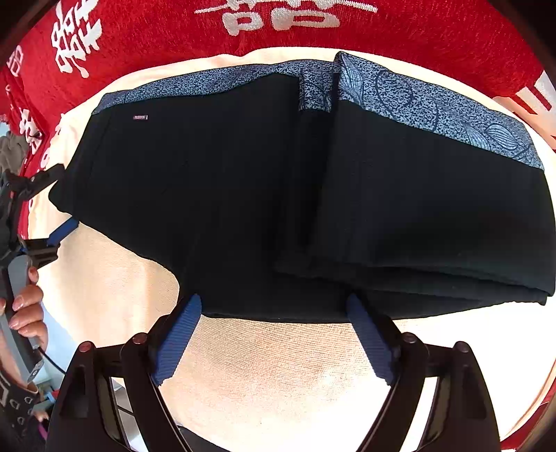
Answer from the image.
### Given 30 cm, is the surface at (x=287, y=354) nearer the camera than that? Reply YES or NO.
YES

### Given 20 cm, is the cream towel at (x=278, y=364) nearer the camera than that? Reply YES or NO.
YES

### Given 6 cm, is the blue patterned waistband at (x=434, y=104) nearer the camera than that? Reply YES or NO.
NO

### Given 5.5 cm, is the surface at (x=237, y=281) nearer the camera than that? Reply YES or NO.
NO

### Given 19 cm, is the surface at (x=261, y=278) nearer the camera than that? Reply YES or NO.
YES

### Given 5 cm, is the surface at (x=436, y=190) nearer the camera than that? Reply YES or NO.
NO

